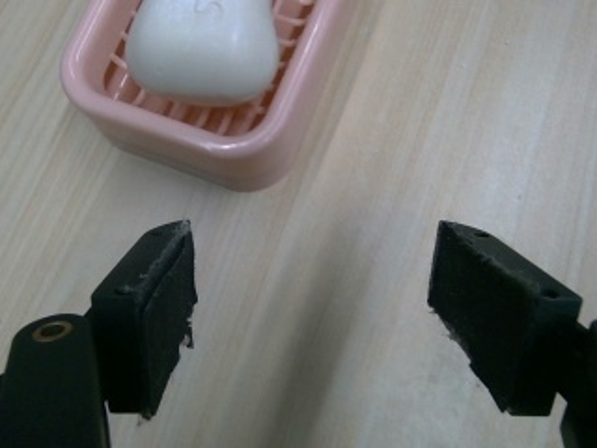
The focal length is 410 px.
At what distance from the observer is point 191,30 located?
0.399 ft

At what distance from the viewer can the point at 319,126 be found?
16.5 centimetres

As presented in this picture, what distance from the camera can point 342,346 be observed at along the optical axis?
0.486ft

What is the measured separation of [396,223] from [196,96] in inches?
3.38

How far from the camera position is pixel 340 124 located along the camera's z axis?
0.165 metres

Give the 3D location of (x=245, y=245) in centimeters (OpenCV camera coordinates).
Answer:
(-2.1, 0.8, 15.5)

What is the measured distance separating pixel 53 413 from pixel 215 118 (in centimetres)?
12.6

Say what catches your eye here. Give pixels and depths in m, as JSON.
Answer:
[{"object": "pink ribbed soap dish", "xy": [191, 140], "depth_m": 0.131}]

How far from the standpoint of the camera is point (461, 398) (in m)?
0.145

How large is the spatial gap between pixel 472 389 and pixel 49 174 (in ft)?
0.600

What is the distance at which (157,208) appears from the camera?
0.520 ft

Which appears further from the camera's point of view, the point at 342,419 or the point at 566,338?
the point at 342,419

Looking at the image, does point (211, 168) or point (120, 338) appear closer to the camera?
point (120, 338)

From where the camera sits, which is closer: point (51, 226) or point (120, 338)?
point (120, 338)

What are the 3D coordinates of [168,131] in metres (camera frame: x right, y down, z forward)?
(-0.043, -0.031, 0.132)

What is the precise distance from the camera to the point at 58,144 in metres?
0.164

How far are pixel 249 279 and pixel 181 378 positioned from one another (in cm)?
4.4

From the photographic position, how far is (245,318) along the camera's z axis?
0.150 metres
